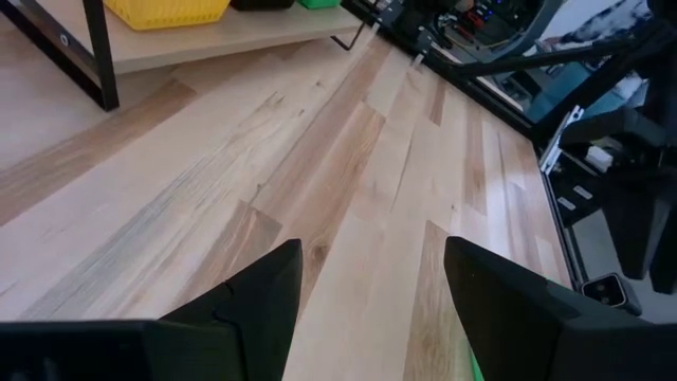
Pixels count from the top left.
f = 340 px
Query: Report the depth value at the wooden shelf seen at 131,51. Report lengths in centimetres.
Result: Around 25.1 cm.
